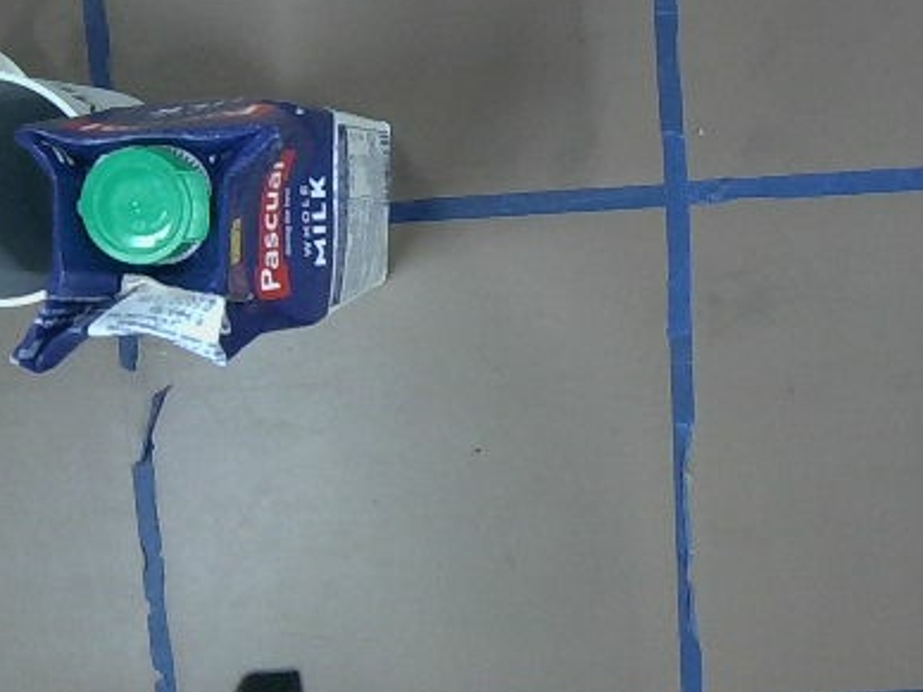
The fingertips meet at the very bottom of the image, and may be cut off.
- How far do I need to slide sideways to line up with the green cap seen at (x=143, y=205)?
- Left by 11.9 cm
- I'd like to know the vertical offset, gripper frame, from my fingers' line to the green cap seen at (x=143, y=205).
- Up by 6.5 cm
